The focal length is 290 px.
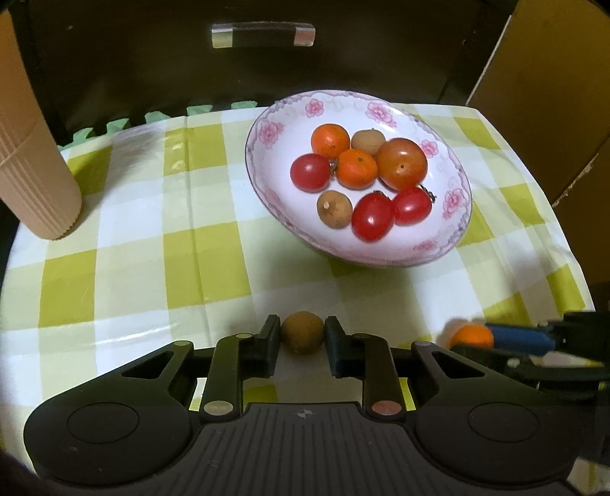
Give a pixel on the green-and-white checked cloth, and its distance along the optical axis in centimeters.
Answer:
(152, 244), 17.8 centimeters

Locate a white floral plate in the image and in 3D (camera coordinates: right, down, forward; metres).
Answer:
(451, 228), at (0.107, -0.022, 0.188)

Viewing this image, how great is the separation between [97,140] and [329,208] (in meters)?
0.24

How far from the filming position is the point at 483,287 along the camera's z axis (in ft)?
0.66

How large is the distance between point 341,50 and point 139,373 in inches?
11.66

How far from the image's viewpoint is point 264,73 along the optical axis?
0.765 feet

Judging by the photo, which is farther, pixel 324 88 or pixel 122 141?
pixel 324 88

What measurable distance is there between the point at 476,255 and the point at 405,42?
225mm

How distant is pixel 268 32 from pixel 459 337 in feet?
0.89

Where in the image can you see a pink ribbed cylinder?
(34, 168)

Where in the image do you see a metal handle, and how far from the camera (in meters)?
(263, 34), 0.183 meters

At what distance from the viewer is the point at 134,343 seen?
0.15 metres

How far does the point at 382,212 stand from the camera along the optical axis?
0.18m

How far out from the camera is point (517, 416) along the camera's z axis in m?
0.05

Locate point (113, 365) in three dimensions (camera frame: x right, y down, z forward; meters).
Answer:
(-0.117, 0.065, 0.137)

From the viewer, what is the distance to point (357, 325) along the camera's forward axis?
0.578ft

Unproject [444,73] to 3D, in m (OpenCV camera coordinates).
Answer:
(0.165, -0.219, 0.255)

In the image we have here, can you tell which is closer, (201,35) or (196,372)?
(196,372)

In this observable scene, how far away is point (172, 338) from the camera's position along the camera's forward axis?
153 mm

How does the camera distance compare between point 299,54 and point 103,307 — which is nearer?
point 103,307

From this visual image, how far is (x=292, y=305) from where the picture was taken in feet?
0.58

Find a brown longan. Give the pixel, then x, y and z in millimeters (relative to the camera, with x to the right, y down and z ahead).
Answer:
(302,331), at (-1, 36, 140)
